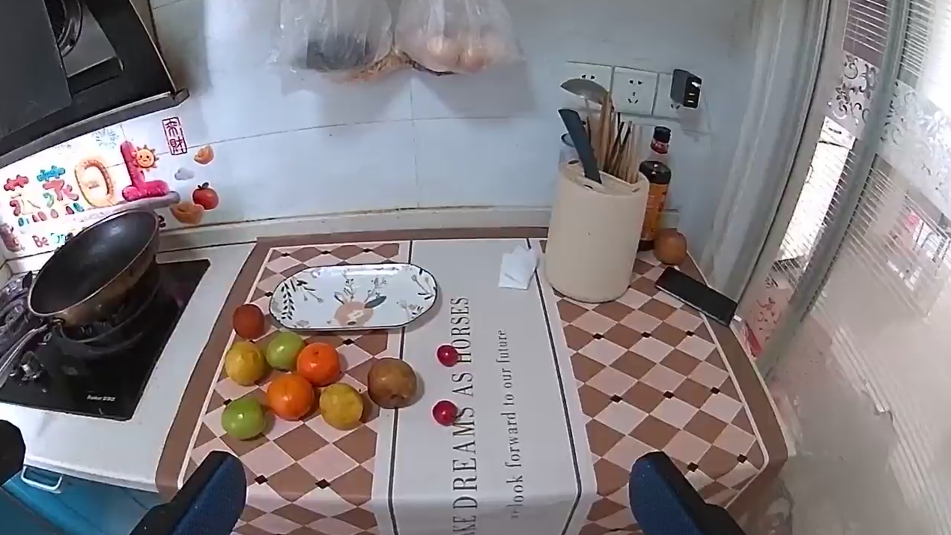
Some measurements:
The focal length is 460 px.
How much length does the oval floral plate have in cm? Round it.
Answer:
About 28 centimetres.
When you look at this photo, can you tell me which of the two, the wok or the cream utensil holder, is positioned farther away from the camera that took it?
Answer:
The wok.
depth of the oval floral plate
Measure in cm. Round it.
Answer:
About 77 centimetres.
